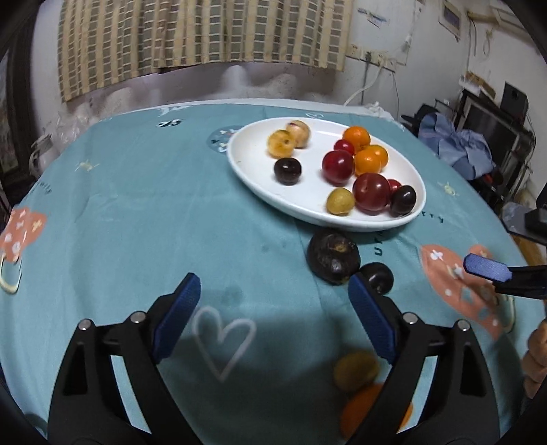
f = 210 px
Prompt: Which sits in front relative to the camera, point <214, 374> or point <256, 288>?
Response: point <214, 374>

Prompt: Is point <248, 84> nearer the camera than point <189, 322>, or is it the reverse?
Response: point <189, 322>

Prompt: From where this photo was taken, how far away is point <271, 325>? Measure in cm.
Response: 12.6

Prompt: Point <370, 268> is less than 20 cm from camera, true? (Y/N)
Response: Y

Prompt: Need depth of point <196, 388> from the camera. Measure in cm.
Response: 8.9

Prompt: Point <196, 388> is how far from point <189, 322>? Measure in cm.
Response: 4.7

Prompt: How far does point <370, 268> sit from point <214, 374>? Measure in cm.
Response: 13.1

